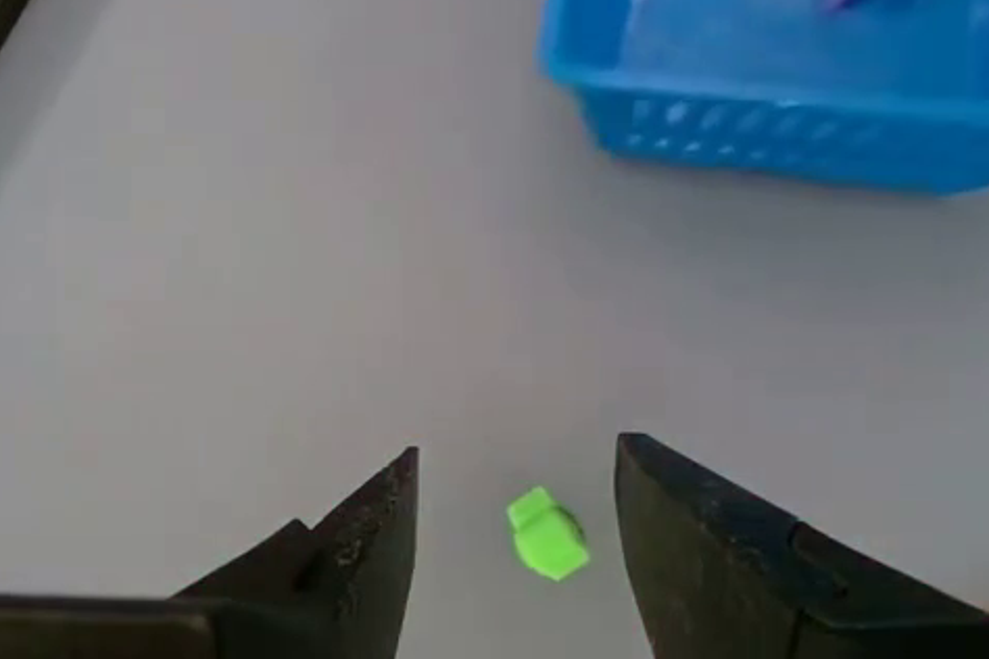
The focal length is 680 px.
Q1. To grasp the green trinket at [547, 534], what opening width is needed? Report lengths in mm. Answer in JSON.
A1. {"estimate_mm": 15}

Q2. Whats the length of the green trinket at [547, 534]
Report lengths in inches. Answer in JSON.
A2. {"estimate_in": 0.9}

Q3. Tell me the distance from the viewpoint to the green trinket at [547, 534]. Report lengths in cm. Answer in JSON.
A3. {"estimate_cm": 14.9}

